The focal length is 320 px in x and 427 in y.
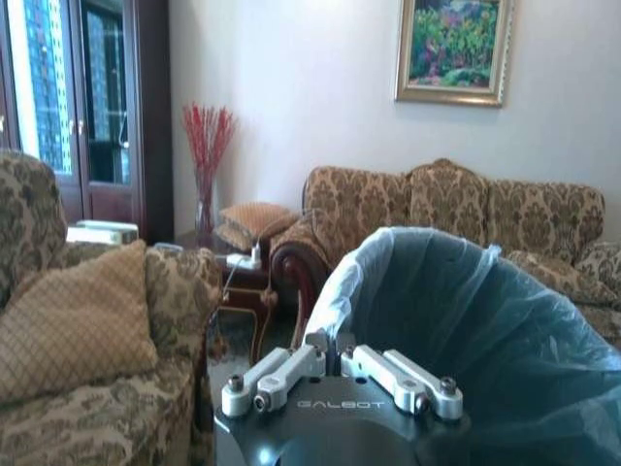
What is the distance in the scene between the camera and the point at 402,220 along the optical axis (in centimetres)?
213.8

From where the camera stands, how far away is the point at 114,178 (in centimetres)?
230.9

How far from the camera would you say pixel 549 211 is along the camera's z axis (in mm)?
2127

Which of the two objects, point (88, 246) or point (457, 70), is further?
point (457, 70)

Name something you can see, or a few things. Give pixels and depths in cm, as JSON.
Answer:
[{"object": "bag", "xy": [466, 320], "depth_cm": 27.0}]

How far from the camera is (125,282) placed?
3.732 ft

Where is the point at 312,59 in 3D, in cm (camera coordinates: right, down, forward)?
(-0.7, -102.3, 246.5)

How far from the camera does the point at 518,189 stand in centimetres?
218.3

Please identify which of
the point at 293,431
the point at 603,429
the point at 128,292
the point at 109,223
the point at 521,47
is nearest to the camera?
the point at 293,431

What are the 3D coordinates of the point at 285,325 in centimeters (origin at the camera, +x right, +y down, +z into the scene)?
(-16.8, 41.1, 188.6)

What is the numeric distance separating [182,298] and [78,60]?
186.3 centimetres

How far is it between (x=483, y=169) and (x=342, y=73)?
123.8 cm

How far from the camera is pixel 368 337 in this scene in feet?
0.883

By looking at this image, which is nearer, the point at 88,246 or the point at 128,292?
the point at 128,292

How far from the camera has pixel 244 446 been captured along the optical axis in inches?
4.61

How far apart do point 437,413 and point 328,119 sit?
97.84 inches

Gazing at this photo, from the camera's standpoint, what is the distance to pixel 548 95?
234.8 centimetres

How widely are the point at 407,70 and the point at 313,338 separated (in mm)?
2524
